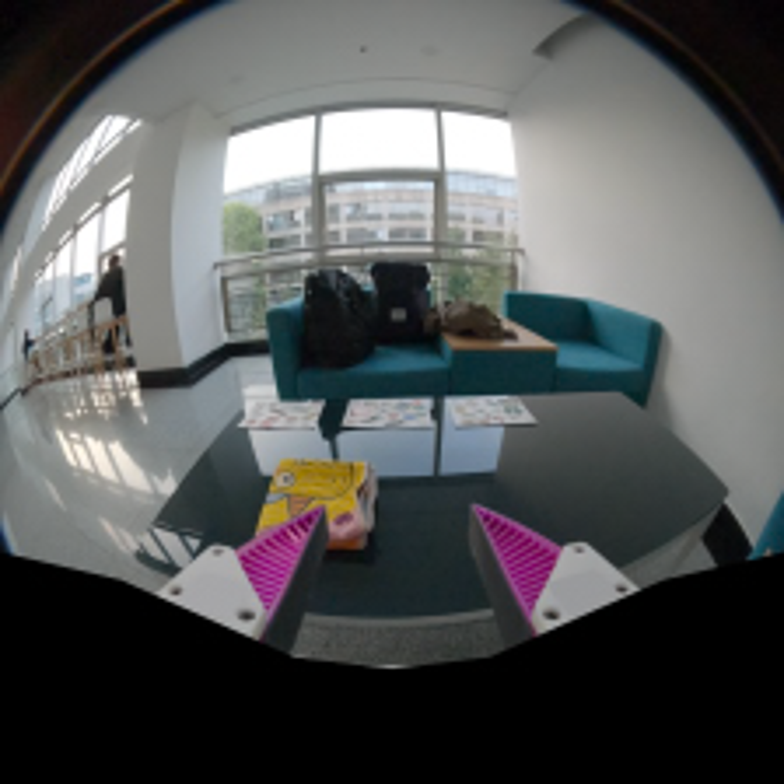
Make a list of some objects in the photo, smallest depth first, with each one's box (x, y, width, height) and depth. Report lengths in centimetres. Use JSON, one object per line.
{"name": "yellow snack bag", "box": [256, 458, 112, 81], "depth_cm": 46.6}
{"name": "printed paper sheet", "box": [448, 396, 88, 31], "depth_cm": 75.9}
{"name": "printed paper sheet", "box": [238, 399, 88, 31], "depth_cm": 76.6}
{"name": "printed paper sheet", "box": [343, 399, 91, 28], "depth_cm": 77.5}
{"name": "black backpack", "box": [304, 270, 70, 98], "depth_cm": 109.8}
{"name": "brown bag", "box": [424, 301, 90, 39], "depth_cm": 118.5}
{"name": "teal sofa", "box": [500, 290, 162, 116], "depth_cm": 145.0}
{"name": "black backpack", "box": [371, 262, 59, 81], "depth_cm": 149.2}

